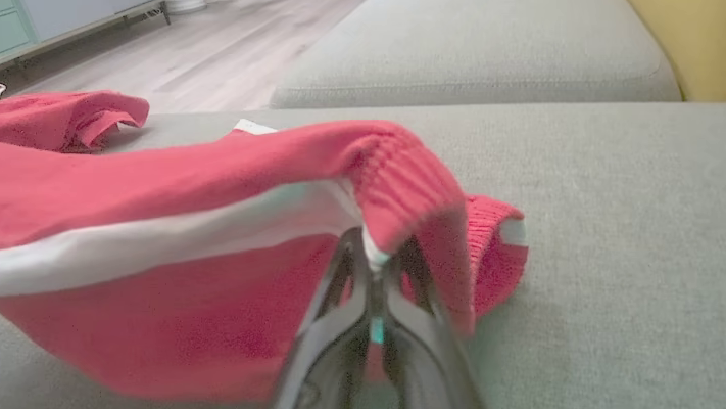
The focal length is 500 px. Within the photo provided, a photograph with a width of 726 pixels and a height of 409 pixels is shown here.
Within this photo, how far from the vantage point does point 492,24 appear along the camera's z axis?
2.422 ft

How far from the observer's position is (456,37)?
28.03 inches

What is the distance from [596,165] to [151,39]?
300.8 centimetres

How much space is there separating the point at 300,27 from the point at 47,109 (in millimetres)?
2310

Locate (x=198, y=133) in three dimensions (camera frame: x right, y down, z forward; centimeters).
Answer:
(-15.8, -6.8, 48.6)

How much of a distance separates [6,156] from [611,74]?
2.037 feet

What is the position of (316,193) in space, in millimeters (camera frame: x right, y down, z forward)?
(-10, -2, 112)

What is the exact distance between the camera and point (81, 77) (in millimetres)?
2304

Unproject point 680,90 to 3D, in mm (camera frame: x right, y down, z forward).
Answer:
(411, -148, 638)

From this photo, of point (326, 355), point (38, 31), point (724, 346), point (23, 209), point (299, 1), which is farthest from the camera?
point (299, 1)

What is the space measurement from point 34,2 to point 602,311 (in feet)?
9.13

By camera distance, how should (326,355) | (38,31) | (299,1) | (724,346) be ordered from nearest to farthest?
(326,355), (724,346), (38,31), (299,1)

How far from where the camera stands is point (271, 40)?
2444 millimetres

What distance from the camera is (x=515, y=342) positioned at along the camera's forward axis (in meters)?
0.22

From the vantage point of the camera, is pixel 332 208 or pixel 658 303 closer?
pixel 332 208

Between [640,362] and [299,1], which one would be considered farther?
[299,1]

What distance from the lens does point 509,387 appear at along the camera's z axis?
8.09 inches

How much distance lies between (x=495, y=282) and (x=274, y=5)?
3.35 m

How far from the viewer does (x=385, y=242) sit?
90 mm

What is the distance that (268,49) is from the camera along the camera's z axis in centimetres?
230.5

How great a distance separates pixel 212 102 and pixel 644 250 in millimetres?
1686

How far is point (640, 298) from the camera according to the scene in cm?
22.9

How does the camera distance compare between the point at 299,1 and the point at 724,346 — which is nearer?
the point at 724,346
